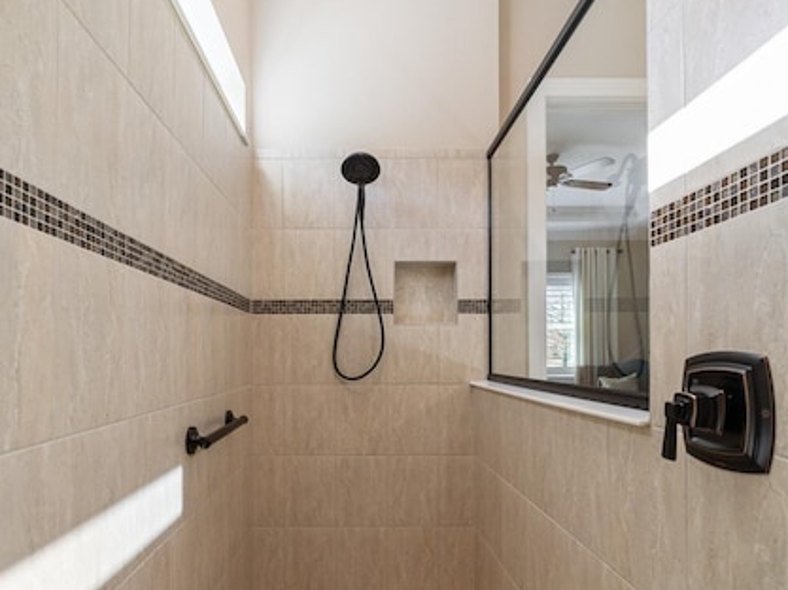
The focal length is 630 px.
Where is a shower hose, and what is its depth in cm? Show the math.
Pixel: (371, 282)
Opposite edges: (352, 156), (354, 381)
Size in pixels = √((354 - 352)² + (381 - 156)²) = 225 px
Physical size ≈ 99.3 cm
Distance = focal length · physical size / size in pixels = 630 · 99.3 / 225 = 278.0 cm
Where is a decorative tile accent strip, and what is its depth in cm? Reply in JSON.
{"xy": [749, 188], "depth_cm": 104.0}
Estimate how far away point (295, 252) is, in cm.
279.1
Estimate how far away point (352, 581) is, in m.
2.804
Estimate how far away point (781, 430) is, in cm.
97.7
